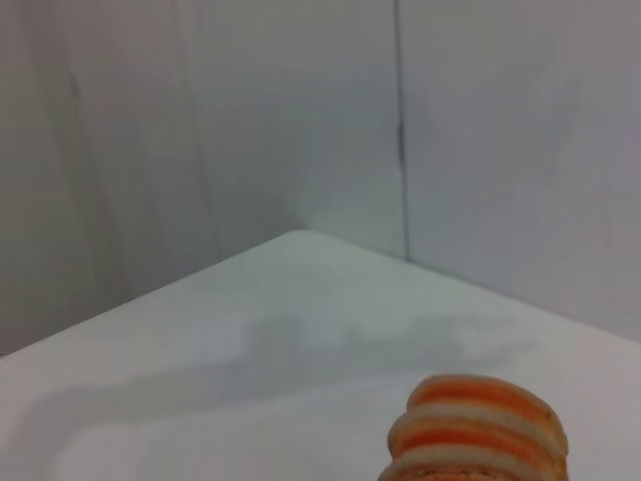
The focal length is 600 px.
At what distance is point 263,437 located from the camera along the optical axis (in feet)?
1.55

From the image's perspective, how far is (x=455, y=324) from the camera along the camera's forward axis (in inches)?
23.66

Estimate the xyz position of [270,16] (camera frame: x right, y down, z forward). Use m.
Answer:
(-0.064, -0.256, 0.694)

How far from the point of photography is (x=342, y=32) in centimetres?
63.5

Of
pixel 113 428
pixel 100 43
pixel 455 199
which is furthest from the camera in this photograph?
pixel 100 43

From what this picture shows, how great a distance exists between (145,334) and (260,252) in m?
0.20

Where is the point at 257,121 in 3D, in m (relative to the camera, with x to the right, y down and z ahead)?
(-0.089, -0.154, 0.778)

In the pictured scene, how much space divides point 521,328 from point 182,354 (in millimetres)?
329

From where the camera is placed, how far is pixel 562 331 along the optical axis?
590 millimetres

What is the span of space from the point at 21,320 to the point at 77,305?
101 mm

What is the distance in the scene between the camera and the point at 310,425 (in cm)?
48.2

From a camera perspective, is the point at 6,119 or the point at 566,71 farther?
the point at 6,119

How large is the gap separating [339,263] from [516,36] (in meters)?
0.32

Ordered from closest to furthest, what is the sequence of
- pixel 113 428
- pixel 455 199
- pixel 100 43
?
pixel 113 428 → pixel 455 199 → pixel 100 43

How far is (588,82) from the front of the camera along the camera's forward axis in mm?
502

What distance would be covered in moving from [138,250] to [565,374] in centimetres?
82.6

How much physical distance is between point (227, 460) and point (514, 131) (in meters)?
0.38

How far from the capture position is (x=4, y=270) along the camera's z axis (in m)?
1.04

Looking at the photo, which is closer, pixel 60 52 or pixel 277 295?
pixel 277 295

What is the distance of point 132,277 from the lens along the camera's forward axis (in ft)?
3.92

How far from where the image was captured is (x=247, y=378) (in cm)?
54.1

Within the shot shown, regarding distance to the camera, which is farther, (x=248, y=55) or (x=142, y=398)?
(x=248, y=55)

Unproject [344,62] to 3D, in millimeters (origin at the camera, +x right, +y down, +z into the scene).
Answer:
(18, -191, 648)
